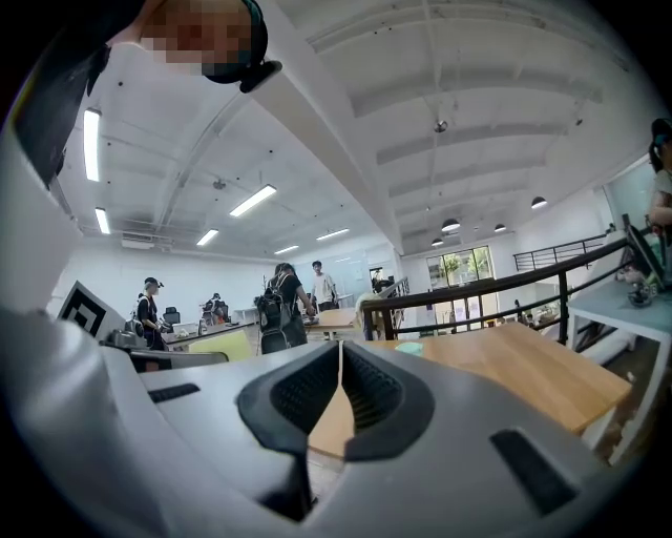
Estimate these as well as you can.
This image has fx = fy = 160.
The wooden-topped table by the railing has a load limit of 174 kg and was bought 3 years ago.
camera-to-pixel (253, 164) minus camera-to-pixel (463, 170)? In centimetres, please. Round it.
-65 centimetres
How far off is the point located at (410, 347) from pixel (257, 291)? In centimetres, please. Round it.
616 centimetres
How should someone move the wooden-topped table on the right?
Lift it from both ends, with two people
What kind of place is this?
A large white indoor workspace
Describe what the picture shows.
A fisheye view past a gripper's dark jaws shows a bright white room with wooden-topped tables, a dark railing and several people standing or working in the background.
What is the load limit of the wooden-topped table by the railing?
174 kg
